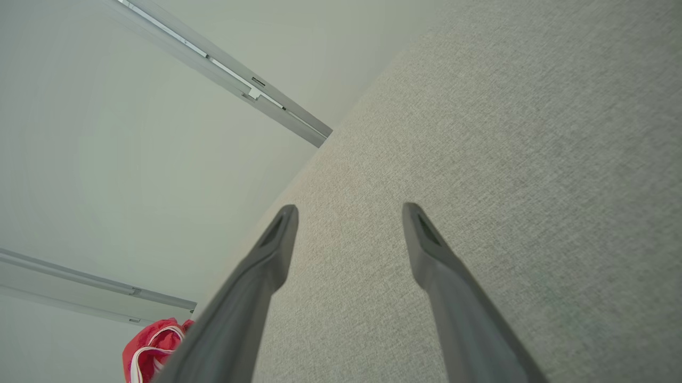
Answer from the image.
Question: The garment located at (152, 348) from the spot at (191, 190), distance? Round it.
Answer: 48 cm.

Question: Between the spot at (489, 15) and the spot at (267, 135), how far is it? Round it.
Answer: 63 cm.

Question: camera-to-spot at (199, 24) minus camera-to-garment located at (152, 348)? Round it.
Answer: 11 cm.

Question: From the camera, how far is the spot at (489, 15)? Round it.
Answer: 25 cm.

Question: Which sits in front relative to the camera, the spot at (291, 32) or the spot at (487, 186)?
Answer: The spot at (487, 186).

Question: Camera distance of the spot at (191, 190)? Round it.
Answer: 83 cm.

